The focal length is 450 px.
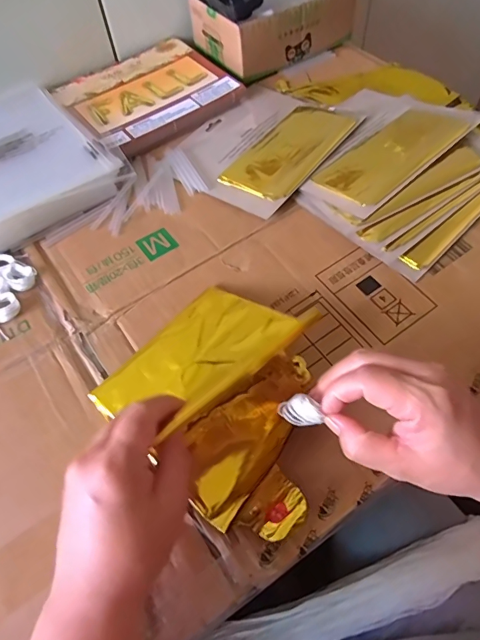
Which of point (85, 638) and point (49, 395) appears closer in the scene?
point (85, 638)

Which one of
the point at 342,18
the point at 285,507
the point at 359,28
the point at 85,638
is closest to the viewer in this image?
the point at 85,638

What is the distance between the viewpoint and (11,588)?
0.990 ft

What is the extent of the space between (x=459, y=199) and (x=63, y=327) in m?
0.40

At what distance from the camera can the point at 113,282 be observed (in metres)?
0.43

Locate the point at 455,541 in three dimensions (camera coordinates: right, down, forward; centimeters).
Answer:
(22.0, 22.5, 46.0)

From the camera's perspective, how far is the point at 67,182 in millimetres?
467

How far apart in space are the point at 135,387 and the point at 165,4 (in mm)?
659

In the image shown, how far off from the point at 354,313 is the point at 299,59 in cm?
39.9

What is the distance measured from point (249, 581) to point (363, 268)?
275 mm

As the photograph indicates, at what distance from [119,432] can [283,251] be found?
0.817ft

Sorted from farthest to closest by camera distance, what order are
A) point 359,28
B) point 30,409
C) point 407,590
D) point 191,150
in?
point 359,28 → point 191,150 → point 407,590 → point 30,409

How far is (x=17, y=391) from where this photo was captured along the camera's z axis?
0.38 meters

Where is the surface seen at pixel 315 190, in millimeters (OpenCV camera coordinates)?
(77, -132, 459)

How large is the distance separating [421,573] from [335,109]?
51.3 centimetres

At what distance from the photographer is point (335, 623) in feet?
1.39

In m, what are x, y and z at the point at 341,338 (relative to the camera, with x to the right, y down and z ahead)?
(0.087, 0.016, 0.387)

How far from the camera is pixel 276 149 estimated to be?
19.62 inches

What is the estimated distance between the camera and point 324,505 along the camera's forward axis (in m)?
0.32

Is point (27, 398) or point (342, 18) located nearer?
point (27, 398)

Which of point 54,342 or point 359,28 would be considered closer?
point 54,342

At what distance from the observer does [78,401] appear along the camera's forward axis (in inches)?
14.49

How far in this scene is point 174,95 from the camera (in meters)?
0.56
